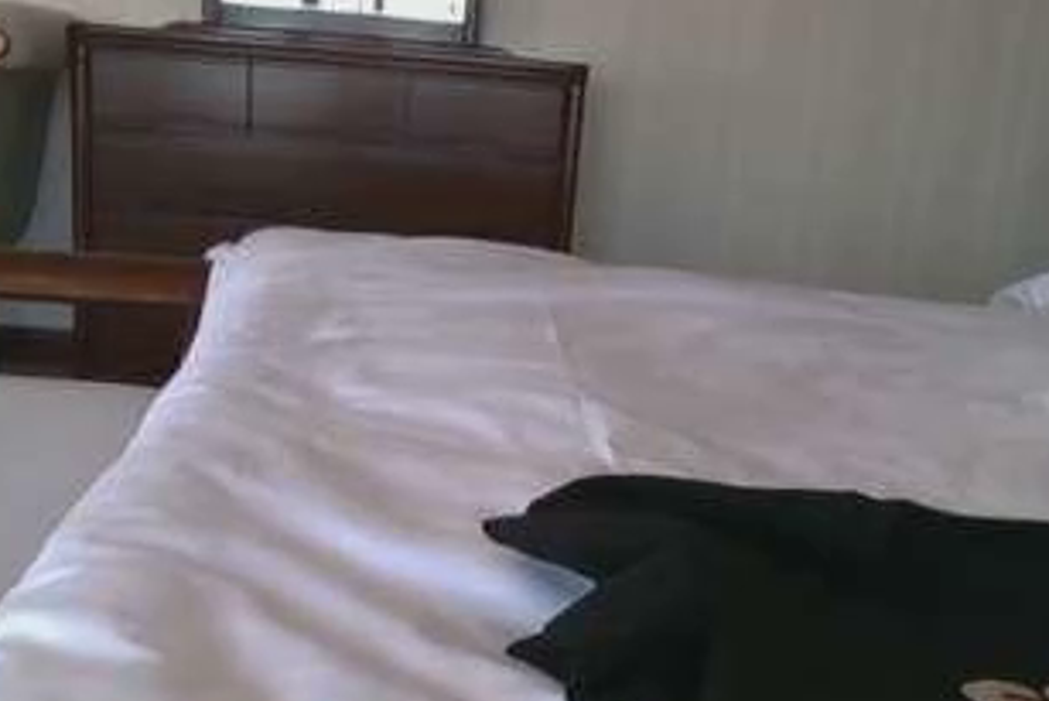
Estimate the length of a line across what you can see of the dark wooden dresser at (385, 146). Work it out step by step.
True size ≈ 112.2 cm
Endpoints: (77, 138), (575, 152)
Size in the image = sqrt((575 - 77)^2 + (152 - 138)^2) = 498 px
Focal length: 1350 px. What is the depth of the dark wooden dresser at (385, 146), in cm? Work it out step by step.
Distance from the camera = focal length * true size / size in the image = 1350 * 112.2 / 498 = 304.2 cm
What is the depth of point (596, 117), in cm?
354.3
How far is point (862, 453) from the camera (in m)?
0.888
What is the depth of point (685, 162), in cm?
359.3
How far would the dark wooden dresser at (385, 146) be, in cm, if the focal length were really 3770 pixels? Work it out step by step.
Distance from the camera = focal length * true size / size in the image = 3770 * 112.2 / 498 = 849.4 cm
